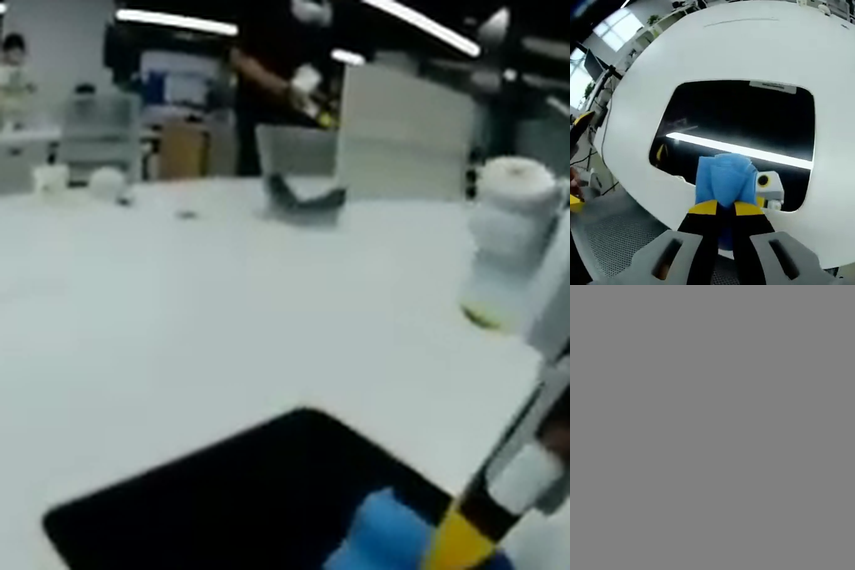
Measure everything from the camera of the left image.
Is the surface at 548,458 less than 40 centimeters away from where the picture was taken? Yes
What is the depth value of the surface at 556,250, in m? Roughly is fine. Roughly 0.20 meters
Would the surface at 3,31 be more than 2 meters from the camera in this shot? Yes
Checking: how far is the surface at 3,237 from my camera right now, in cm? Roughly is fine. Roughly 77 centimeters
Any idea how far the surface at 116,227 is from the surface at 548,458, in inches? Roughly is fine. Roughly 32 inches
